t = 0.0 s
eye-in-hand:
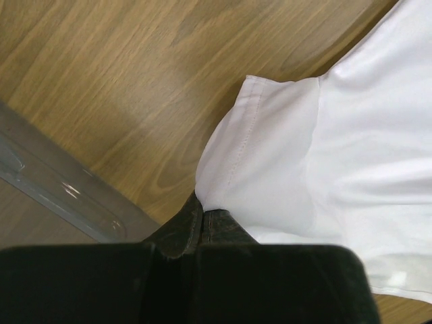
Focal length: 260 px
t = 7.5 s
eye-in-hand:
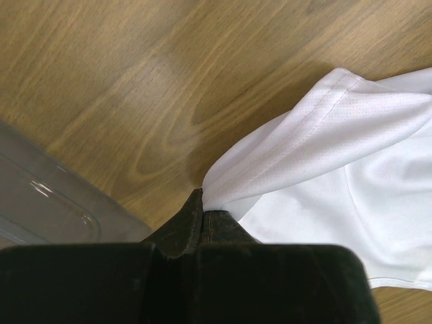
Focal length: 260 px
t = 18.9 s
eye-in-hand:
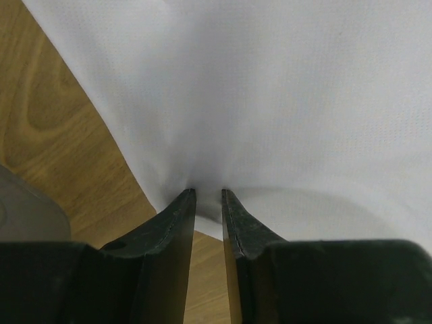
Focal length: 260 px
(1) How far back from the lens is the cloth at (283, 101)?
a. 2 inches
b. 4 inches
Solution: b
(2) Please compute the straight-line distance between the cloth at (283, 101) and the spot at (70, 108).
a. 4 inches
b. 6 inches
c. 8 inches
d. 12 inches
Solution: a
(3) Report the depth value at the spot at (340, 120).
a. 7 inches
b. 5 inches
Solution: b
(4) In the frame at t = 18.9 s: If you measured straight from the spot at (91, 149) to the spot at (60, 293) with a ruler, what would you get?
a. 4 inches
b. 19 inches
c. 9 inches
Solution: a
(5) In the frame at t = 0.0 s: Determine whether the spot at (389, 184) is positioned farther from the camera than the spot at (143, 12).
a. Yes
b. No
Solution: a
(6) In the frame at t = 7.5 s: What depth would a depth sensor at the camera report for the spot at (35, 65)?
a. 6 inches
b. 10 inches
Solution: a
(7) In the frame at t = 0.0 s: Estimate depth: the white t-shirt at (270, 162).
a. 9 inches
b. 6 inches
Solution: a
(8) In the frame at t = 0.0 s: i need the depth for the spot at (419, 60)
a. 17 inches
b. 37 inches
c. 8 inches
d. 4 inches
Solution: c
